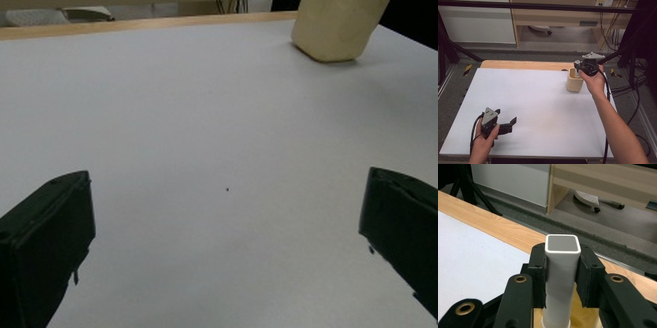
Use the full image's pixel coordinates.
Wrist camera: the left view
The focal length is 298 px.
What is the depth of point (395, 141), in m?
0.283
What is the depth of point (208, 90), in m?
0.312
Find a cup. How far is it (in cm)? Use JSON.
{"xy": [337, 32], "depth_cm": 35.7}
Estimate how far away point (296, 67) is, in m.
0.376
